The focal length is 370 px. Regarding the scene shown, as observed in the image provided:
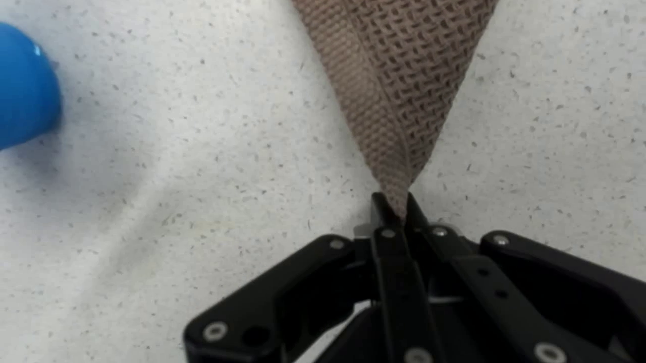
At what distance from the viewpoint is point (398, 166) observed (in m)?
0.16

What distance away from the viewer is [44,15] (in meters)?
0.17

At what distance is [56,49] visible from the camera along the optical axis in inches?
6.79

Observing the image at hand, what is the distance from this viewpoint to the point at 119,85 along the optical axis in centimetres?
17.5

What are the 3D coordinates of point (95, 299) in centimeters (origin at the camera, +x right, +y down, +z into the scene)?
(-13.9, 7.4, 22.2)

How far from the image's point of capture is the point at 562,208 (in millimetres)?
175

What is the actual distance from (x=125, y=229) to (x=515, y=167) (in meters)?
0.20

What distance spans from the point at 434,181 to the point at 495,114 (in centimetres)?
4.0

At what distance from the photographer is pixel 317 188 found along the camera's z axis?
0.602ft

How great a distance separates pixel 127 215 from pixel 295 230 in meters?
0.09

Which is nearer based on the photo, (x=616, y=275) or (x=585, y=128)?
(x=616, y=275)

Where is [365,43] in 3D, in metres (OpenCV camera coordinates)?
(0.016, -0.055, 0.152)

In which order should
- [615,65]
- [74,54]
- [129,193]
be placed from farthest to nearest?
[129,193] > [74,54] > [615,65]

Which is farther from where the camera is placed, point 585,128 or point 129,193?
point 129,193

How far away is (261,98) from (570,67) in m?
0.13

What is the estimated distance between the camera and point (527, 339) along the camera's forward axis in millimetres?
72

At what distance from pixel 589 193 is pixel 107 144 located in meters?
0.23

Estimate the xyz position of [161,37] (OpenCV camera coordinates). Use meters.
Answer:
(-0.074, -0.063, 0.166)

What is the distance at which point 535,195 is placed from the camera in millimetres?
174

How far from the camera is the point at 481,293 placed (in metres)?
0.09

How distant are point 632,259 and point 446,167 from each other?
10.4 cm

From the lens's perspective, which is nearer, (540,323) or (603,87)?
(540,323)

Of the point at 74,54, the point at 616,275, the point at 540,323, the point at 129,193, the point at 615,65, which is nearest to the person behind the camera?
the point at 540,323
